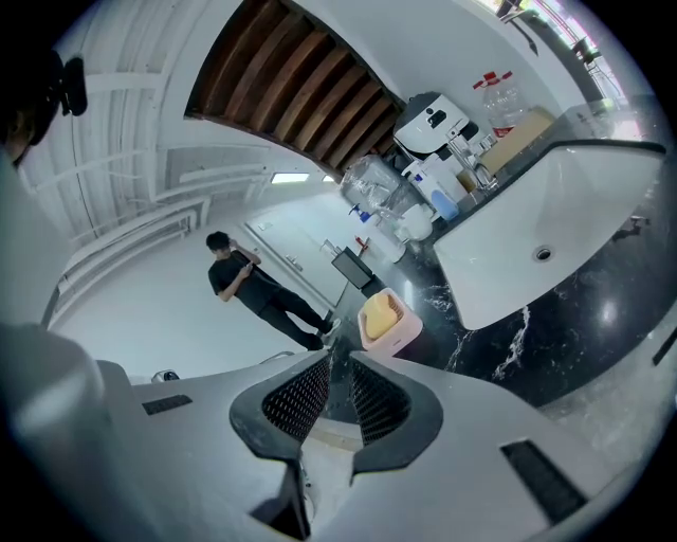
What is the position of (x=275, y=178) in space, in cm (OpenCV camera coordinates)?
(-108.2, -158.9, 236.4)

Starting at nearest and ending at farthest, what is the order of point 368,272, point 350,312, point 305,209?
point 350,312, point 368,272, point 305,209

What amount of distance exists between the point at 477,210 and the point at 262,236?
2.504 metres

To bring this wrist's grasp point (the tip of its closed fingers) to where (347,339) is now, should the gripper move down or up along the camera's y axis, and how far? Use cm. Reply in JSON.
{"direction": "down", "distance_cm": 9.3}

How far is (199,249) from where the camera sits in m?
1.556

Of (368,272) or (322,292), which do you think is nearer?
(368,272)

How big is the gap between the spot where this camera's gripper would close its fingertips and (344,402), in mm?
159

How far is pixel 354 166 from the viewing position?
4.036 ft

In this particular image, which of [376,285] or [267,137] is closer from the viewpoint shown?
[376,285]

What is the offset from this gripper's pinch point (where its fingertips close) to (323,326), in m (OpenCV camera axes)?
(-0.193, 0.600, 1.760)

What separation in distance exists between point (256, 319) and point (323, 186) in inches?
164.39

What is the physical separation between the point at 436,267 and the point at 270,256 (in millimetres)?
2272

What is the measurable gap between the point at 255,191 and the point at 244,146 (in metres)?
0.908

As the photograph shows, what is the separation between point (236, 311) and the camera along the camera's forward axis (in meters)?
1.565

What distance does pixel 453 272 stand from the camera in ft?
0.731

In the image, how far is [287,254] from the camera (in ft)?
7.915

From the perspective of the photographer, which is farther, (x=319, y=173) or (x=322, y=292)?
(x=319, y=173)

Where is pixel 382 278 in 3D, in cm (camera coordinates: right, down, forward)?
(11.8, 1.8, 43.3)

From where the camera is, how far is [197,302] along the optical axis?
4.368 feet

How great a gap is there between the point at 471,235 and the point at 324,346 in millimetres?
1718

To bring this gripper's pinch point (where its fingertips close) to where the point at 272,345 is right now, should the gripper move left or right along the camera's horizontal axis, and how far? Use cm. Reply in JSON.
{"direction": "left", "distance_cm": 75.5}

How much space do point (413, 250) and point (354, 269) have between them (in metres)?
0.176

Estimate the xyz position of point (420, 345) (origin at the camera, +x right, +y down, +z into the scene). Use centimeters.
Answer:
(10.0, 9.0, 17.5)

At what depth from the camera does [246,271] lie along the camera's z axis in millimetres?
1444

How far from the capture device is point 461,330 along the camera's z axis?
0.468ft

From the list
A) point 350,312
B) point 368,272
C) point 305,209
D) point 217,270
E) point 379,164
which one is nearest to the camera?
point 350,312

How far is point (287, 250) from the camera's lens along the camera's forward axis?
2.452 meters
